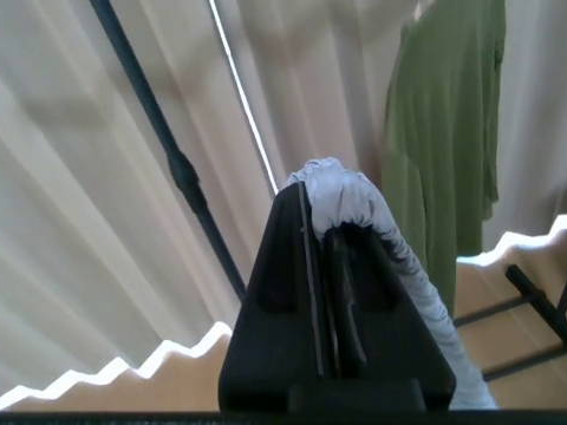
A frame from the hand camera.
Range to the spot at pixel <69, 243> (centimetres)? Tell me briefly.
Depth: 82.0 cm.
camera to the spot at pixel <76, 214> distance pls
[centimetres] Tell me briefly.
Somewhere near 77.7 cm.
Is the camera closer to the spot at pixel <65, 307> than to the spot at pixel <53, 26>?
no
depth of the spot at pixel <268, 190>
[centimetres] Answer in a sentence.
It's 84.3 cm away.
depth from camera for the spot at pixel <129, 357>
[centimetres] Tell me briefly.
About 112.4 cm from the camera.
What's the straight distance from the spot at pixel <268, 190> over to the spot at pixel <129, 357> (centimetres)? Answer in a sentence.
I get 69.2 cm.
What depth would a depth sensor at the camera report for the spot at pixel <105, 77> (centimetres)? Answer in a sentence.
The depth is 62.7 cm.
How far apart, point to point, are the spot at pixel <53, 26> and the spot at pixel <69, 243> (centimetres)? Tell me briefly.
roughly 44.3 cm
